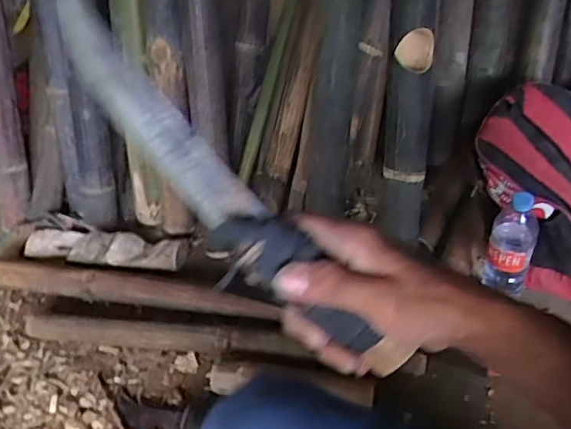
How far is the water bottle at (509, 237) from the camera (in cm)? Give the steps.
Endpoints: (525, 191), (498, 290)
Actual size: about 16.7 cm
Size in pixels = sqrt((525 - 498)^2 + (290 - 191)^2) = 103 px
Focal length: about 570 px
Distance = focal length * actual size / size in pixels = 570 * 16.7 / 103 = 92.4 cm
